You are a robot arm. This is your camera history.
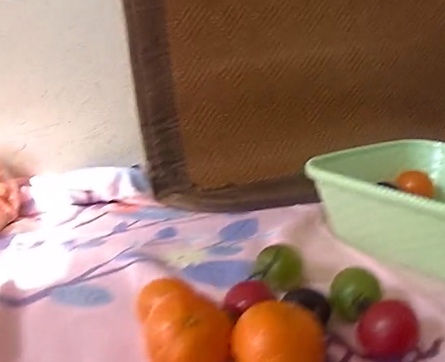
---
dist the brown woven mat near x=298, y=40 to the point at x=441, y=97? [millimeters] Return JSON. {"answer_mm": 185}
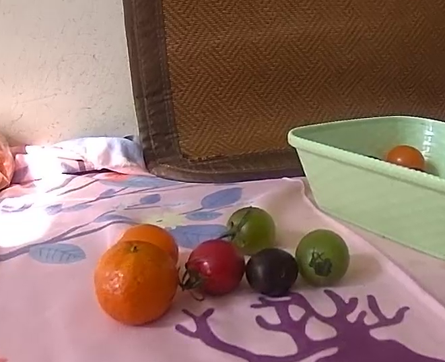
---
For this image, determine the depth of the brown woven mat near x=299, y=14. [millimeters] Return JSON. {"answer_mm": 480}
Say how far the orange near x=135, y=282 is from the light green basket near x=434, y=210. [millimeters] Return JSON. {"answer_mm": 161}
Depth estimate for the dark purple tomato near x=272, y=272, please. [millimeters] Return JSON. {"answer_mm": 234}
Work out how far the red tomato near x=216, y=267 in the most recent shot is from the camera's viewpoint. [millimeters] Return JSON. {"answer_mm": 237}
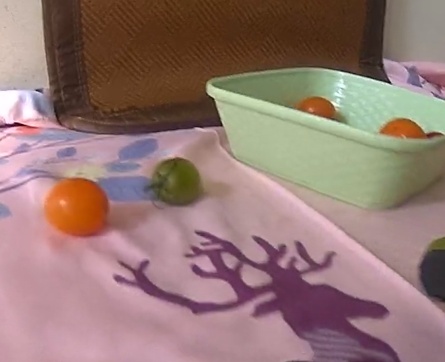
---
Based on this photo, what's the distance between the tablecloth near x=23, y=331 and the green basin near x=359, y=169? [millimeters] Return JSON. {"answer_mm": 201}
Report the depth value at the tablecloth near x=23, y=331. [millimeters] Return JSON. {"answer_mm": 185}
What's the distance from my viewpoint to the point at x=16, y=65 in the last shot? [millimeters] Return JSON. {"answer_mm": 452}
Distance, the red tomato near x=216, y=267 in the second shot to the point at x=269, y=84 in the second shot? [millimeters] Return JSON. {"answer_mm": 299}
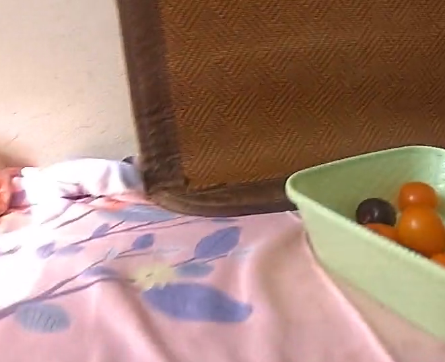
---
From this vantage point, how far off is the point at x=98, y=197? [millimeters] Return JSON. {"answer_mm": 453}
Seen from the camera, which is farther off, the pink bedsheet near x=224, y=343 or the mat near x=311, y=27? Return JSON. {"answer": "mat"}
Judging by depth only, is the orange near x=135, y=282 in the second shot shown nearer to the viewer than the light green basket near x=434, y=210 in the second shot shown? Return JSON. {"answer": true}
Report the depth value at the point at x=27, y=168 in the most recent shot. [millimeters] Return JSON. {"answer_mm": 455}
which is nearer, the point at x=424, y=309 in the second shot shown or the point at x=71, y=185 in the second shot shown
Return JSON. {"answer": "point at x=424, y=309 in the second shot shown"}
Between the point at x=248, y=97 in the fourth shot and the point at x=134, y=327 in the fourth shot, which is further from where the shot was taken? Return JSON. {"answer": "point at x=248, y=97 in the fourth shot"}
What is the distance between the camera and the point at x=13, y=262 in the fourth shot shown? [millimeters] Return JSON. {"answer_mm": 340}
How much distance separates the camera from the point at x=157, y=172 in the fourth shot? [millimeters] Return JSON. {"answer_mm": 465}
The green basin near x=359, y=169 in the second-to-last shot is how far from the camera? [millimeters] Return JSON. {"answer_mm": 287}
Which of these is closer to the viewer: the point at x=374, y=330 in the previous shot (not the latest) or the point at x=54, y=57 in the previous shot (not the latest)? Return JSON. {"answer": "point at x=374, y=330 in the previous shot (not the latest)"}
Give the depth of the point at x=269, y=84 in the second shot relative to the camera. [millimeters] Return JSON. {"answer_mm": 498}
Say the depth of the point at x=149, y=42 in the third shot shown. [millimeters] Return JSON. {"answer_mm": 481}
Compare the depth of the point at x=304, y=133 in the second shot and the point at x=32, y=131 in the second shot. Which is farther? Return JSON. {"answer": "point at x=32, y=131 in the second shot"}
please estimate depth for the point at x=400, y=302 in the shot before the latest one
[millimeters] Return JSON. {"answer_mm": 215}
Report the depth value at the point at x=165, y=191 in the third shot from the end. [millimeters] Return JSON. {"answer_mm": 403}
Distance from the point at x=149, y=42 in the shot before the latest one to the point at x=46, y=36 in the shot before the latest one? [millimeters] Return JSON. {"answer_mm": 102}
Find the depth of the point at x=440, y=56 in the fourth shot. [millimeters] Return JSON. {"answer_mm": 459}
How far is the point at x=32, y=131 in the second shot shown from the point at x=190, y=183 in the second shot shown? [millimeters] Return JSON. {"answer_mm": 183}
